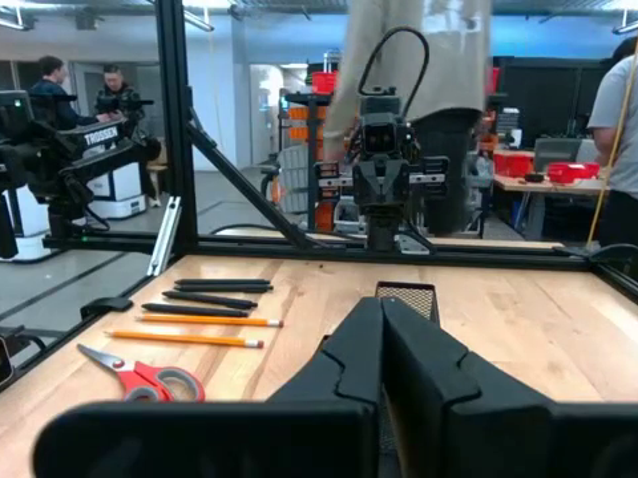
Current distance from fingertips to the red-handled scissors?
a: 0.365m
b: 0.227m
a
